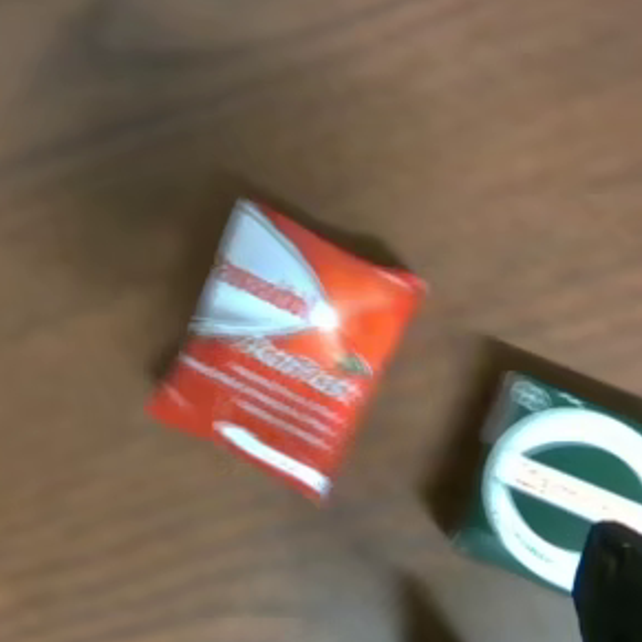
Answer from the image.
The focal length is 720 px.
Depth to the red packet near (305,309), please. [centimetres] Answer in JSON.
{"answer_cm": 25.1}
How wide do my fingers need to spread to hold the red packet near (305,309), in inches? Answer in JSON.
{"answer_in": 2.6}
